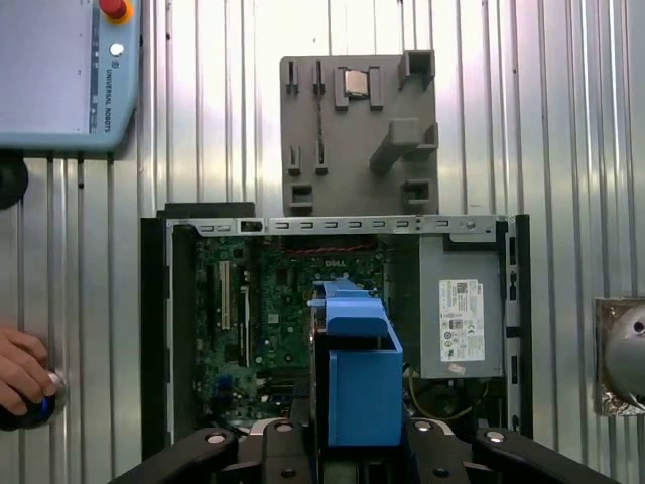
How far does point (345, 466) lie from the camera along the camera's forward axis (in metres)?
0.116

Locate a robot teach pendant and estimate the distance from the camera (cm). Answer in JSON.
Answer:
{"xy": [60, 71], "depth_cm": 50.6}

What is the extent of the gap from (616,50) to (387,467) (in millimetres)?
690

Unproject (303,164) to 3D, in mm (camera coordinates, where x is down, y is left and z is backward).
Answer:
(-109, 22, -534)

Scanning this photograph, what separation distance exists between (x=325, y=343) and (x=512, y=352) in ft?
1.040

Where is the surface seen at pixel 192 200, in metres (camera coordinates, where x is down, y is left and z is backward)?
(-0.062, 0.171, -0.537)

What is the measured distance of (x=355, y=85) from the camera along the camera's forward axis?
53.2 cm

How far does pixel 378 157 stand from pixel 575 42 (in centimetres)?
35.1

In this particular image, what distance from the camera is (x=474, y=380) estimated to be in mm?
493

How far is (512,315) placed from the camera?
37.4cm

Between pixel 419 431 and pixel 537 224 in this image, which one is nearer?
pixel 419 431

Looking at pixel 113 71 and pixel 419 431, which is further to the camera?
pixel 113 71

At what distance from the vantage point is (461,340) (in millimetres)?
382

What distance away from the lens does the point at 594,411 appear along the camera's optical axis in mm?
546

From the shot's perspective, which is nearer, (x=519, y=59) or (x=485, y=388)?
(x=485, y=388)

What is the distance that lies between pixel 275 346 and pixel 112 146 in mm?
329

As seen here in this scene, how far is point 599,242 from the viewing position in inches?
21.76

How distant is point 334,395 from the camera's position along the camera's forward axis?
0.374 feet
